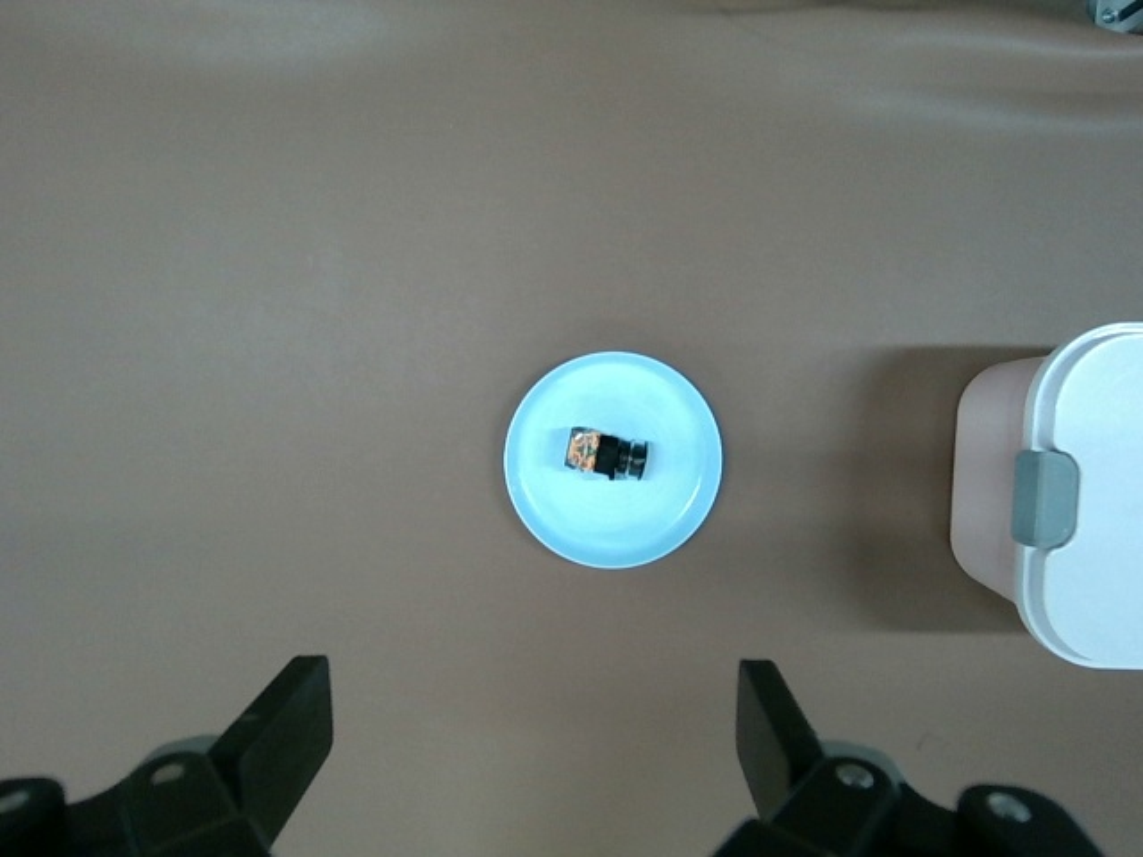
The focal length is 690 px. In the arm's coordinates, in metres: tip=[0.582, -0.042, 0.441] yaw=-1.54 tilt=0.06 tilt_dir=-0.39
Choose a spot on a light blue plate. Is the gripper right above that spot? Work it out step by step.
Light blue plate: pixel (556, 509)
Going straight down, the gripper lands at: (555, 488)
Error right in the picture ~ 0.000 m
Error up in the picture ~ -0.019 m
Picture right, in the arm's axes = (cos(yaw), sin(yaw)) = (cos(-1.54), sin(-1.54)) = (0.031, -1.000)
Picture up, in the arm's axes = (-sin(yaw), cos(yaw)) = (1.000, 0.031)
Move = error right * picture right + error up * picture up = 0.000 * (0.031, -1.000) + (-0.019) * (1.000, 0.031) = (-0.019, -0.001) m
Target = tip + move = (0.582, -0.042) + (-0.019, -0.001) = (0.563, -0.043) m
Length of the move = sqrt((-0.019)**2 + (-0.001)**2) = 0.019 m
Lined up (within 0.02 m)? 0.019 < 0.02, so yes
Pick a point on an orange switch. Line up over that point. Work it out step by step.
Orange switch: pixel (606, 456)
Going straight down, the gripper lands at: (555, 488)
Error right in the picture ~ 0.044 m
Error up in the picture ~ 0.030 m
Picture right, in the arm's axes = (cos(yaw), sin(yaw)) = (cos(-1.54), sin(-1.54)) = (0.031, -1.000)
Picture up, in the arm's axes = (-sin(yaw), cos(yaw)) = (1.000, 0.031)
Move = error right * picture right + error up * picture up = 0.044 * (0.031, -1.000) + 0.030 * (1.000, 0.031) = (0.031, -0.043) m
Target = tip + move = (0.582, -0.042) + (0.031, -0.043) = (0.613, -0.085) m
Length of the move = sqrt(0.031**2 + (-0.043)**2) = 0.053 m
Lined up already (within 0.02 m)? 0.053 >= 0.02, so no
